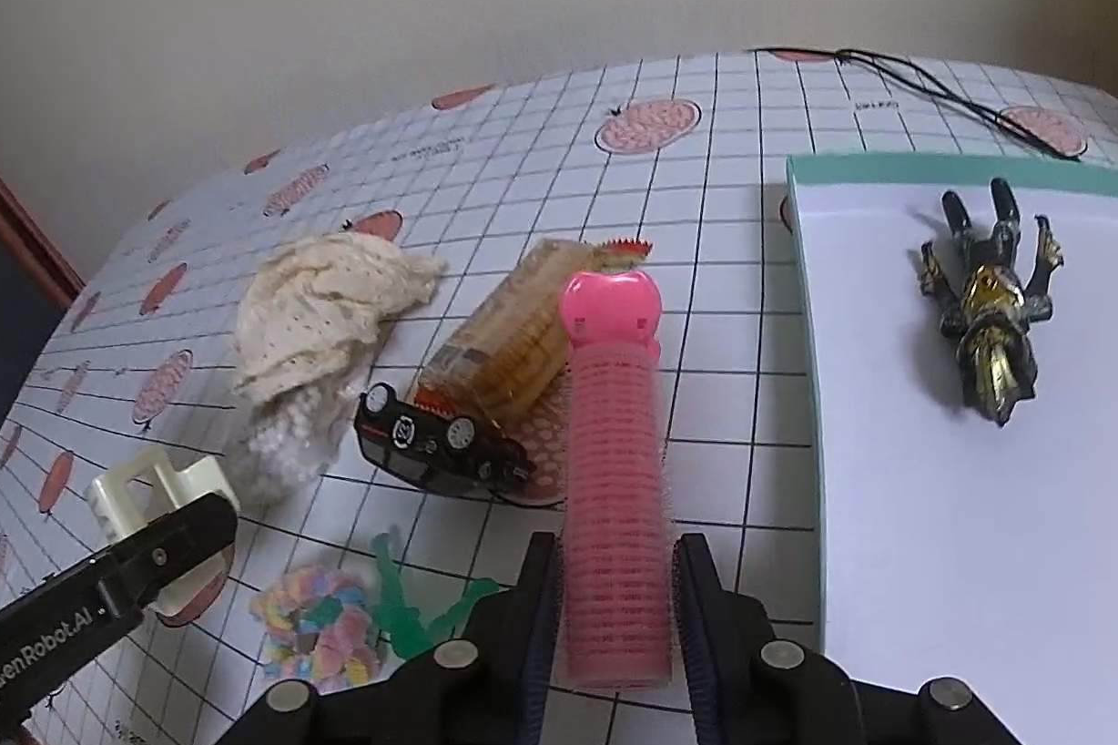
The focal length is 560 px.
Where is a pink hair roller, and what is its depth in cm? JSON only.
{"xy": [615, 490], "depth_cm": 12.1}
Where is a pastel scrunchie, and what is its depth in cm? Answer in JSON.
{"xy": [320, 627], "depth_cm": 14.8}
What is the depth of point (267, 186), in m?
0.45
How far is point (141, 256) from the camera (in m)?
0.50
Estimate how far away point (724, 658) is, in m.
0.08
